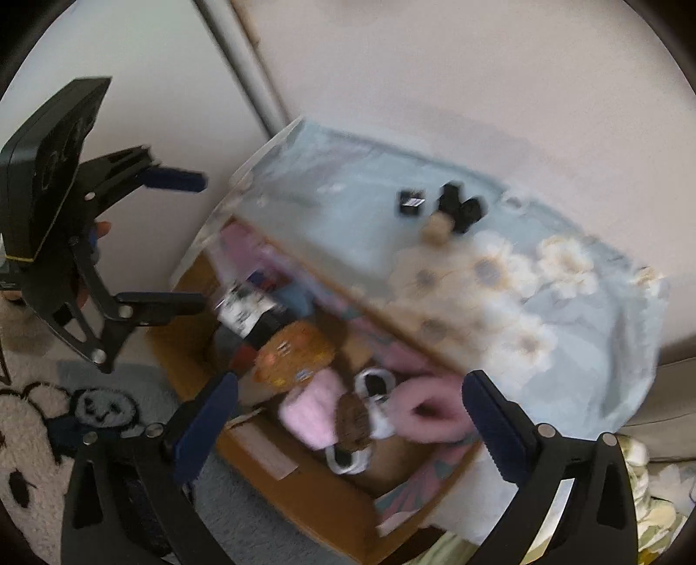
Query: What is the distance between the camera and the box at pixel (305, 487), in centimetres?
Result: 19.8
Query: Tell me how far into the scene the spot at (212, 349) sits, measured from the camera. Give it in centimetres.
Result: 31.5
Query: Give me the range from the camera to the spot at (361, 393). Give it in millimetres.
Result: 235
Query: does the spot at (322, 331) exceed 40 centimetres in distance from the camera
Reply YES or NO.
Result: NO
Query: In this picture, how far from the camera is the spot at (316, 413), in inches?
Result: 8.5
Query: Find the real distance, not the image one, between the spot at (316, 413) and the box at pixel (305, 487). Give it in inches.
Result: 3.0
